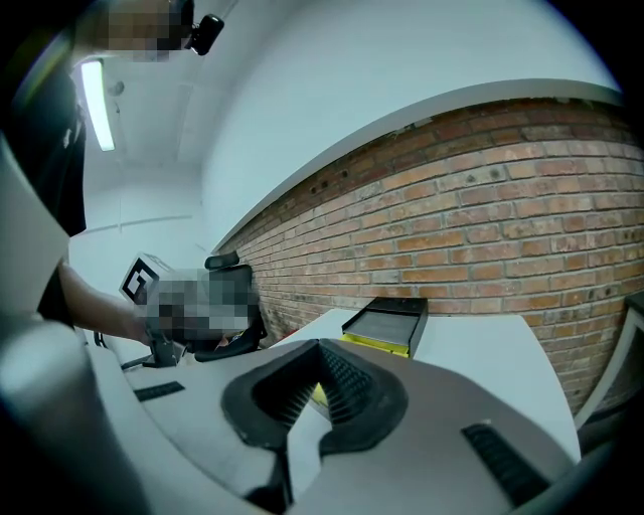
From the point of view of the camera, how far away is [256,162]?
81.6 cm

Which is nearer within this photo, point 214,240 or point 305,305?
point 305,305

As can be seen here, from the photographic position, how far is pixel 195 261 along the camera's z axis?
2.008m

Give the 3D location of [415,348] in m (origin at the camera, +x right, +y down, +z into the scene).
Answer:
(0.241, 0.226, 0.325)

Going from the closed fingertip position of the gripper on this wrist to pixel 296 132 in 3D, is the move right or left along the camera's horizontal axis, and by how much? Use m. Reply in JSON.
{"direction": "left", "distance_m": 0.109}

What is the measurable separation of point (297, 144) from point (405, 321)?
0.800m

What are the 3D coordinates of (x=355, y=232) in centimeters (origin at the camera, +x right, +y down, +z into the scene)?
(14.4, -12.1, 63.0)

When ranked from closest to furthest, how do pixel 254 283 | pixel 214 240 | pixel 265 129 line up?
pixel 265 129, pixel 254 283, pixel 214 240

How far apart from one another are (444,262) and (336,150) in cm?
55.6

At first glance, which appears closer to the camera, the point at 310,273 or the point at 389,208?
the point at 389,208

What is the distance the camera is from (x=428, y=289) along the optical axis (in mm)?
472

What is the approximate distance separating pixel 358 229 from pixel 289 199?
0.494 metres

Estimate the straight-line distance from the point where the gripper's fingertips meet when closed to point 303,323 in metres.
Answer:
0.964

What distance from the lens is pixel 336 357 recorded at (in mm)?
84

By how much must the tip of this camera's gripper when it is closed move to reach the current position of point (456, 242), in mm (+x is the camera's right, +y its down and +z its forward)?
(436, -112, 284)

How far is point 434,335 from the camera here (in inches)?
14.54

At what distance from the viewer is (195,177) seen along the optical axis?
6.622 feet

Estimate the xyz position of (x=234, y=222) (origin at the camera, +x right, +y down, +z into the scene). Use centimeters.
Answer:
(-73.0, -32.4, 115.7)

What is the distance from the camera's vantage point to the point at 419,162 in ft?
1.356

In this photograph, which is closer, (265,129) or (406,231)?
(406,231)

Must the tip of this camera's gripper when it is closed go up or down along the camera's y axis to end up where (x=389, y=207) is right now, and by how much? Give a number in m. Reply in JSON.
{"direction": "up", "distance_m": 0.251}

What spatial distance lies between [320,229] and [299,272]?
1.017 ft

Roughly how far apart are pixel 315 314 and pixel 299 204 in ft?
2.138

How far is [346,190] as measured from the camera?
0.619m

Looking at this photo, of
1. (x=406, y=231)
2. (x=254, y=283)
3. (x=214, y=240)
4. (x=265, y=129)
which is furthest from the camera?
(x=214, y=240)

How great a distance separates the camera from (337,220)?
67.9 cm

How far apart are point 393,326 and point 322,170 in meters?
0.719
